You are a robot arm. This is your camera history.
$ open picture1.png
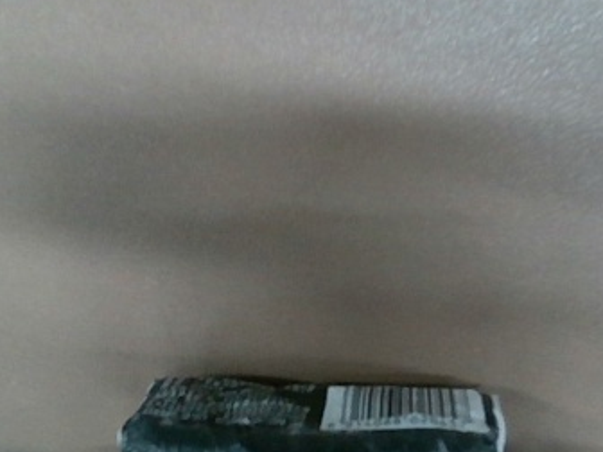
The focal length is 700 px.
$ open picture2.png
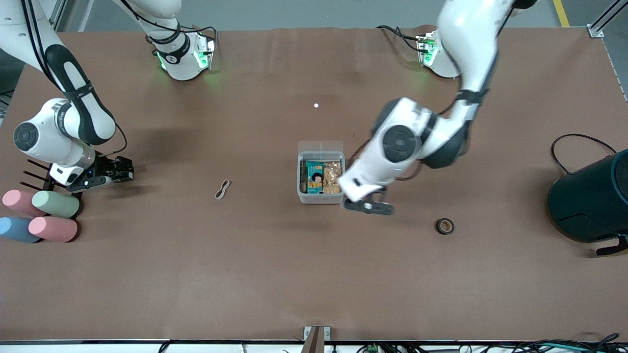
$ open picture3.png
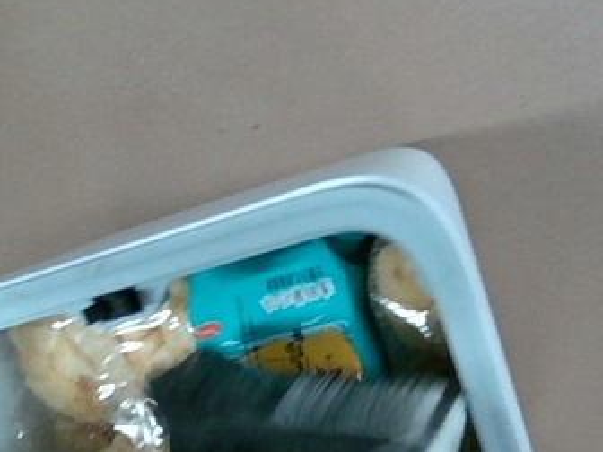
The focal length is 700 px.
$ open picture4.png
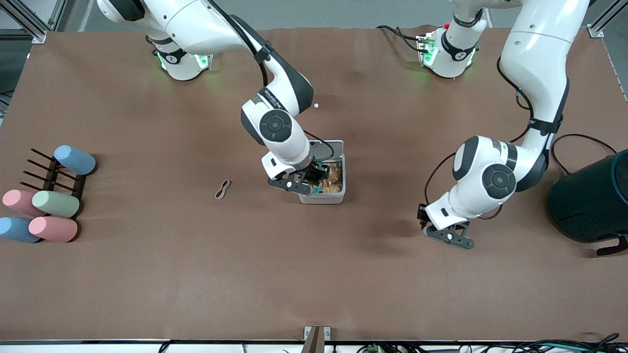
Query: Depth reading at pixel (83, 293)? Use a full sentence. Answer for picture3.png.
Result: From the lens, pixel (83, 293) is about 142 mm away.
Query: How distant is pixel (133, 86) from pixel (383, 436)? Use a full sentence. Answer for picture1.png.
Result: The actual distance between pixel (383, 436) and pixel (133, 86) is close to 86 mm.
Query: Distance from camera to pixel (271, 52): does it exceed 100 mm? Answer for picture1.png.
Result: yes
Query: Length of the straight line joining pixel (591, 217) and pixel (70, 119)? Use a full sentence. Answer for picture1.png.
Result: Measured in 3D, the distance from pixel (591, 217) to pixel (70, 119) is 109 mm.
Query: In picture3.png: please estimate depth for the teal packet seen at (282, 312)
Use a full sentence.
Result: The z-distance from the camera to the teal packet seen at (282, 312) is 161 mm.
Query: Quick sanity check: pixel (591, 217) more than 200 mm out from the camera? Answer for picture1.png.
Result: no
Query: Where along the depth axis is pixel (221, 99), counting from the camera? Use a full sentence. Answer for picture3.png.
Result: From where the picture was taken, pixel (221, 99) is about 256 mm away.
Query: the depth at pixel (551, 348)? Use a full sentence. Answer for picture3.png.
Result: From where the picture was taken, pixel (551, 348) is about 249 mm away.
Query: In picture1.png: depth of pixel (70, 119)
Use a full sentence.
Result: In camera coordinates, pixel (70, 119) has a depth of 148 mm.
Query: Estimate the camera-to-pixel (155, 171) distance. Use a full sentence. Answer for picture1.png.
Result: Pixel (155, 171) sits 148 mm from the camera.
